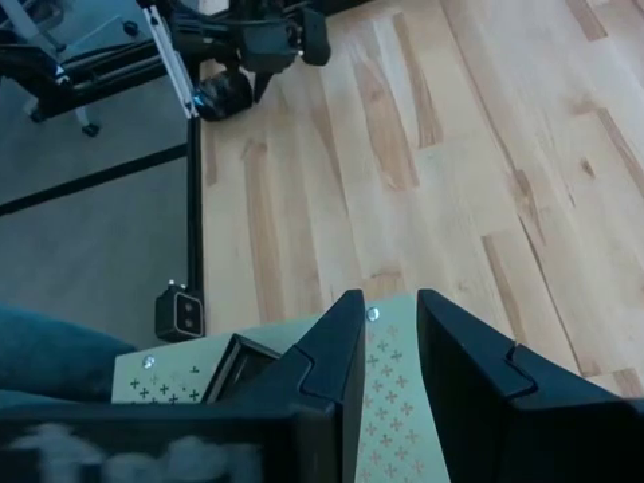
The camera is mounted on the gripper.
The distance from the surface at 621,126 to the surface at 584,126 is 3.7 centimeters.
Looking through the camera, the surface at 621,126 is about 43.9 centimeters away.
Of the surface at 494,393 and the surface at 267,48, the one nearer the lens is the surface at 494,393.
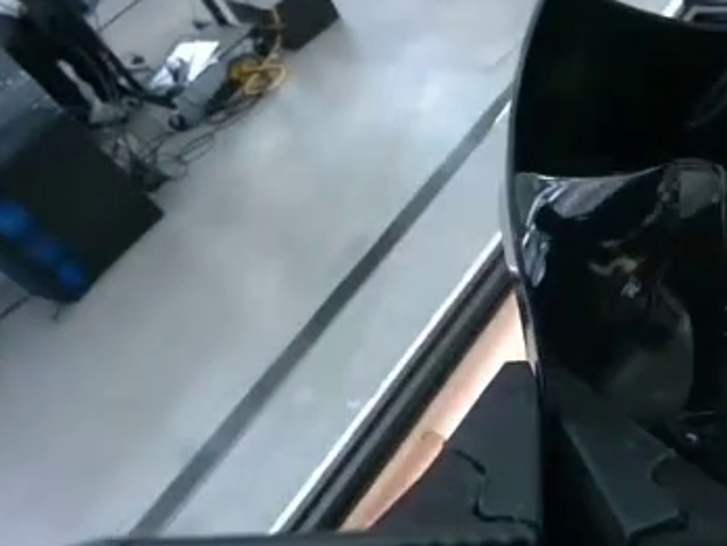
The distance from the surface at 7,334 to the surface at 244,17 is 164.2 centimeters.
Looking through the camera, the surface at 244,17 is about 318.1 centimeters away.
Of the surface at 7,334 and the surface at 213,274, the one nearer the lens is the surface at 213,274.
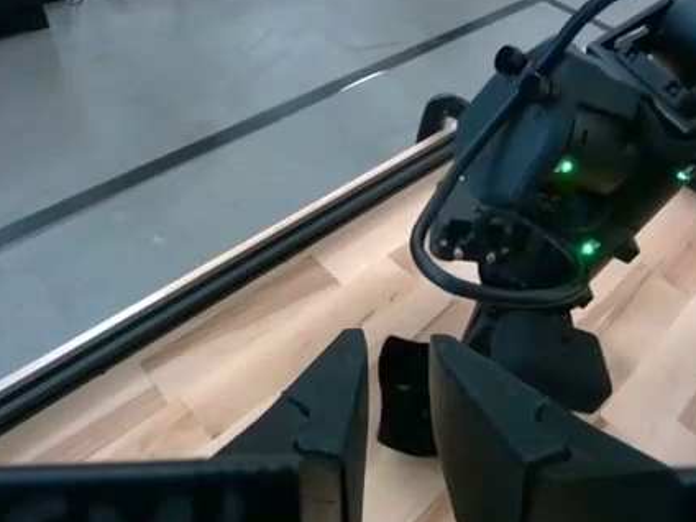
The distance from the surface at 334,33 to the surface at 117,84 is 98.7 centimeters.
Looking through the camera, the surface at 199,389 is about 39.9 centimeters away.
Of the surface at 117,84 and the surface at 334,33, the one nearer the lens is the surface at 117,84.
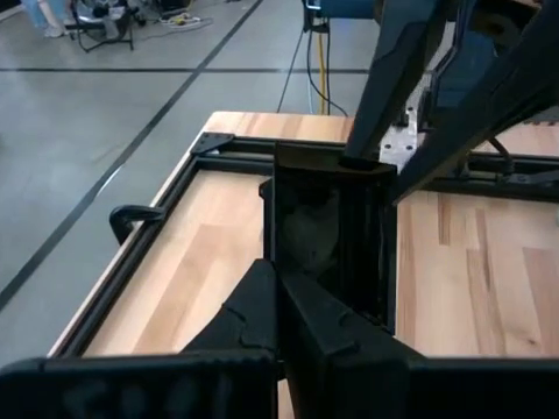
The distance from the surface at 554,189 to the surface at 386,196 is 47.4 centimeters.
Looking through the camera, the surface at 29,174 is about 218.5 centimeters away.
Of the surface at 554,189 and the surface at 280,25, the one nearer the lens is the surface at 554,189.
